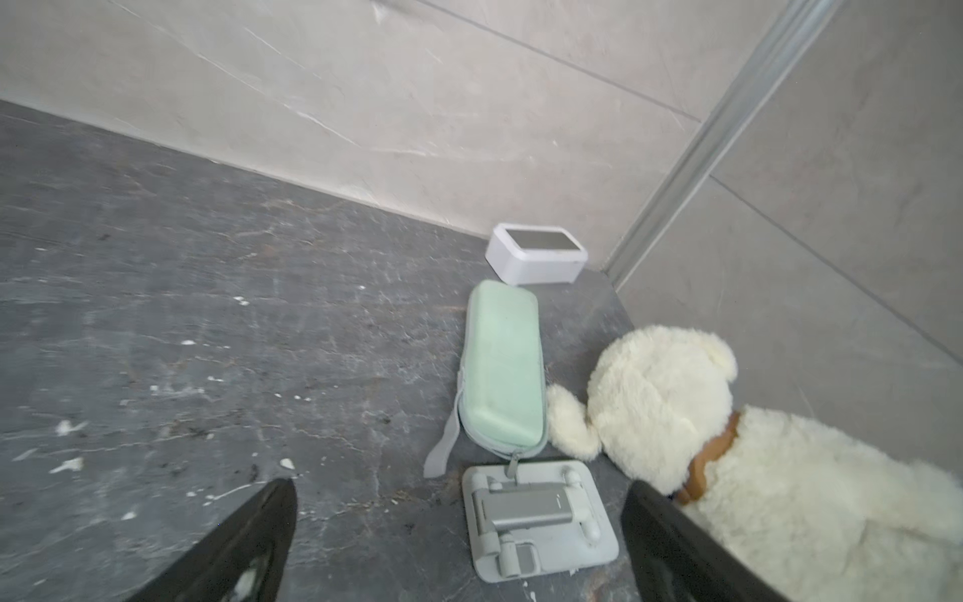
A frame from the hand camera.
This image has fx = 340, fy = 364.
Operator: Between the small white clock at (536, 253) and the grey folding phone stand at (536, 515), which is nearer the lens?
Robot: grey folding phone stand
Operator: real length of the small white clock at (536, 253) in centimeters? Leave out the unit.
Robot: 14.3
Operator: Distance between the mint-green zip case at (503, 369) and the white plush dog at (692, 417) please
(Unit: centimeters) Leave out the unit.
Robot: 14.4
